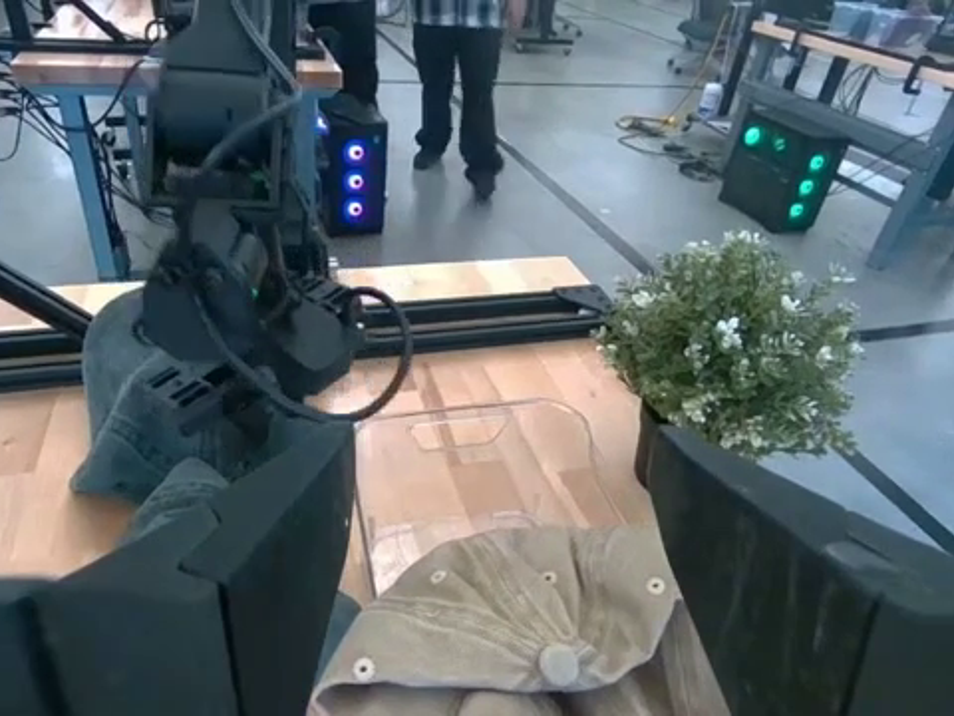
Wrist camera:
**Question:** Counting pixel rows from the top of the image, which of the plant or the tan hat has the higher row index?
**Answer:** the tan hat

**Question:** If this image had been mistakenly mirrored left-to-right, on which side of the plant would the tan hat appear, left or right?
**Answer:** right

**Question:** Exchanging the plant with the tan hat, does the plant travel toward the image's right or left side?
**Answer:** left

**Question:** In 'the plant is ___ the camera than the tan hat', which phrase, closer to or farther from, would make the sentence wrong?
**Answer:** closer to

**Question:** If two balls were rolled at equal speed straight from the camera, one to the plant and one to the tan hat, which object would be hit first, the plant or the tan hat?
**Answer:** the tan hat

